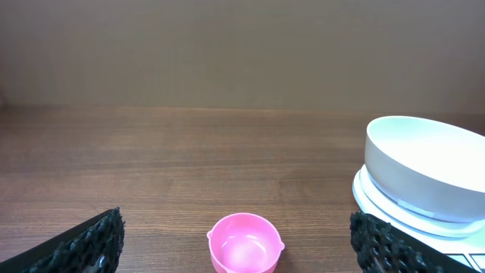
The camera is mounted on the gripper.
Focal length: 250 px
Operator: Pulling the scale near 455,238 to centre it in the picture: is the trailing edge its right or left side?
Robot: right
Operator: Splitting the photo down the middle, which half would be wrong to throw away if the part of the scale near 455,238 is needed, left or right?
Robot: right
